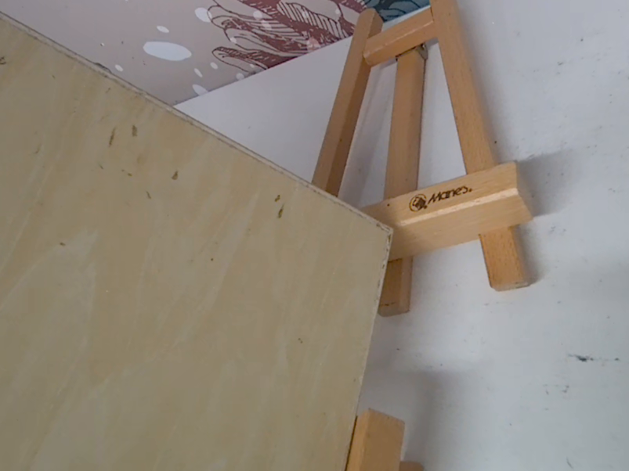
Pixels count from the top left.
Give me the depth of point (162, 339). I need it in centimeters. Tell me briefly. Answer: The depth of point (162, 339) is 21.2 centimetres.
Point (94, 236) and point (395, 35): distance in centimeters? Tell me briefly. Answer: As the crow flies, point (94, 236) to point (395, 35) is 29.5 centimetres.
Estimate the distance from the camera to point (395, 35). I need it in centimeters. Use a full sentence. Answer: Seen from the camera, point (395, 35) lies at a depth of 42.1 centimetres.
Please compute the straight-line distance between point (175, 44) and point (162, 339). I need it in centimeters. Use a full sentence. Answer: In the real scene, point (175, 44) and point (162, 339) are separated by 54.9 centimetres, point to point.
Could you figure out which of point (175, 44) and point (477, 41) is farther away? Use a full sentence. Answer: Given point (175, 44) and point (477, 41), the farther one from the lens is point (175, 44).
What is the true 3D distance from point (477, 41) to point (277, 263) in centimeters? Use a full sentence. Answer: The actual distance between point (477, 41) and point (277, 263) is close to 26.4 centimetres.
At what distance from the camera does point (94, 236) appear in centimeters? Tell me briefly. Answer: The depth of point (94, 236) is 21.5 centimetres.
From this vantage point, how far off is point (509, 470) in centimeters? Use a full sentence. Answer: Seen from the camera, point (509, 470) lies at a depth of 23.1 centimetres.
